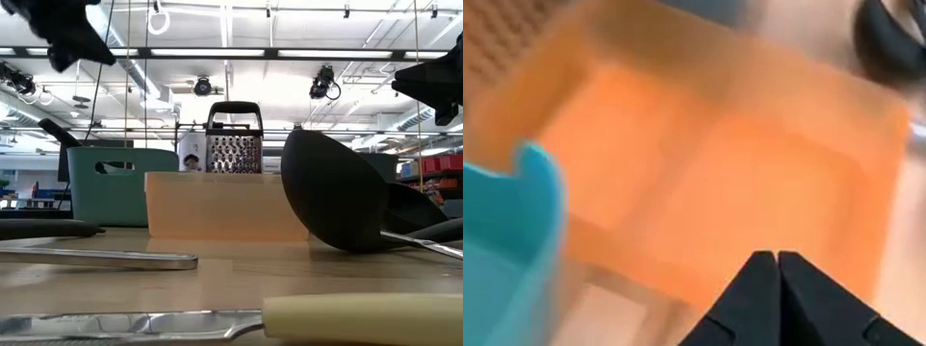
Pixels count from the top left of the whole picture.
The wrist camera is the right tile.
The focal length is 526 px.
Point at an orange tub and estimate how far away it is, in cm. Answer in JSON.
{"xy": [711, 168], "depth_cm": 39.3}
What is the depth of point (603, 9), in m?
0.39
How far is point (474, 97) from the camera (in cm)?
31.2
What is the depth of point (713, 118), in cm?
42.0
